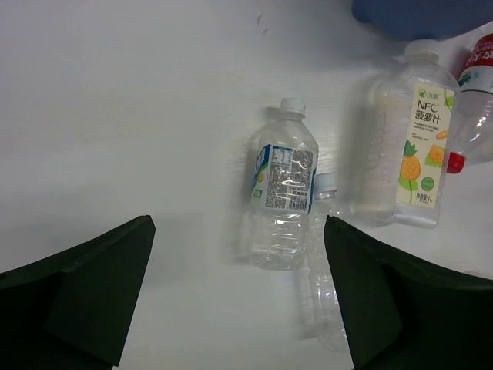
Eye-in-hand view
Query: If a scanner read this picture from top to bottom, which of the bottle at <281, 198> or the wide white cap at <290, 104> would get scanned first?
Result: The wide white cap
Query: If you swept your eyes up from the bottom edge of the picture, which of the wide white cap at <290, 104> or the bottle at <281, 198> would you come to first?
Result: The bottle
